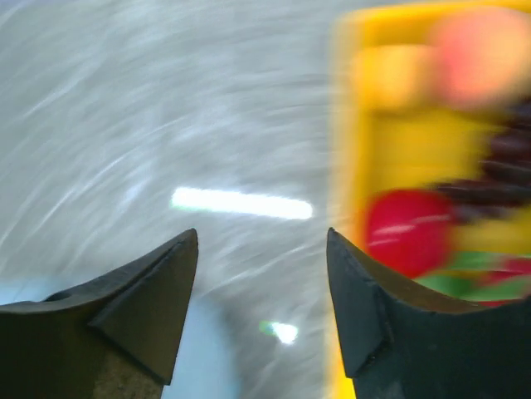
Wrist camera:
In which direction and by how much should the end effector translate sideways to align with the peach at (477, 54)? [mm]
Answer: 163 to the right
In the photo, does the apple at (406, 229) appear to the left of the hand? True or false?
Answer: False
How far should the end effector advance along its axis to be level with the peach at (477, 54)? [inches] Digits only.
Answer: 6.5
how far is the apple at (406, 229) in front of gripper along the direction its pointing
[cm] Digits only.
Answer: 5.9
